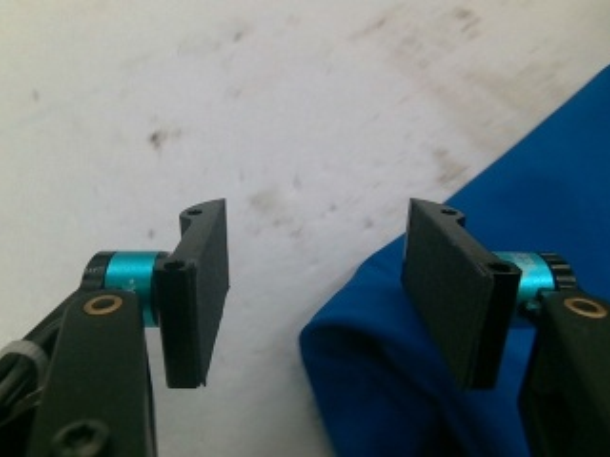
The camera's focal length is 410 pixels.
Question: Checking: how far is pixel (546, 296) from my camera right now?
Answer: 2.9 inches

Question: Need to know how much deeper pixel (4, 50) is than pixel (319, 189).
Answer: 1.0 inches

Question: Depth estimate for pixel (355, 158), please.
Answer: 6.5 inches

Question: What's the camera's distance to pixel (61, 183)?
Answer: 5.6 inches

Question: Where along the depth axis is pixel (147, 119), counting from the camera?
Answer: 6.5 inches

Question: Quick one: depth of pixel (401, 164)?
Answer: 6.5 inches

